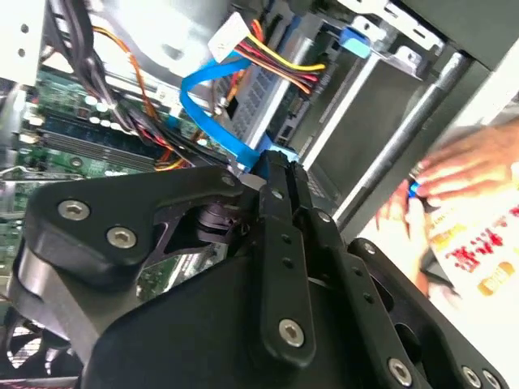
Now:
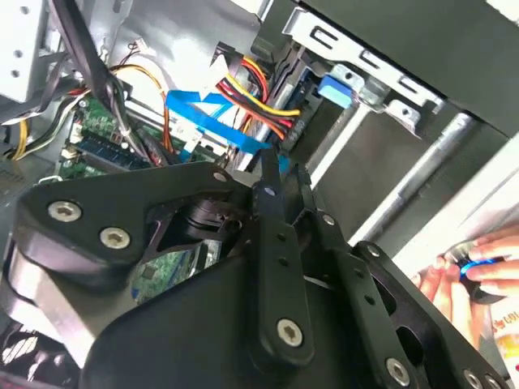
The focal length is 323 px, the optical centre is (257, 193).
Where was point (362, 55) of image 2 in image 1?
[386, 6]
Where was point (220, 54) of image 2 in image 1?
[235, 12]
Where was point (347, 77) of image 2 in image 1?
[365, 28]
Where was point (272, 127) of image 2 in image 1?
[296, 83]
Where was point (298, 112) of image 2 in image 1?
[322, 66]
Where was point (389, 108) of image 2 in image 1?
[397, 54]
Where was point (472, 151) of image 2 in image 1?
[464, 85]
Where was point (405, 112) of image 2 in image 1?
[409, 56]
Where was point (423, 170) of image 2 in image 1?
[424, 108]
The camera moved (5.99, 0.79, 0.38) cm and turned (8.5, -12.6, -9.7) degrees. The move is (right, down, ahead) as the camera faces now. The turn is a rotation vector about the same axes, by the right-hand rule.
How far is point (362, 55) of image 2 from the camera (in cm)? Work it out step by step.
Match in image 1: (386, 6)
Lens distortion: small
Without the rotation = (386, 6) rotated by (-8.5, 12.6, 9.7) degrees = (493, 77)
Disparity in x = 493 - 362 = 131 px
Pixels from centre = 493 - 257 = 236 px
Depth = (focal length · move right - pixels from centre · move ahead) / disparity = (323 · 5.99 - 236 · 0.38) / 131 = (1934.77 - 89.68) / 131 = 1845.09 / 131 = 14.1 cm
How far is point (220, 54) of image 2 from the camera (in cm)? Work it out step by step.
Match in image 1: (235, 12)
Lens distortion: small
Without the rotation = (235, 12) rotated by (-8.5, 12.6, 9.7) degrees = (331, 73)
Disparity in x = 331 - 220 = 111 px
Pixels from centre = 331 - 257 = 74 px
Depth = (focal length · move right - pixels from centre · move ahead) / disparity = (323 · 5.99 - 74 · 0.38) / 111 = (1934.77 - 28.12) / 111 = 1906.65 / 111 = 17.2 cm
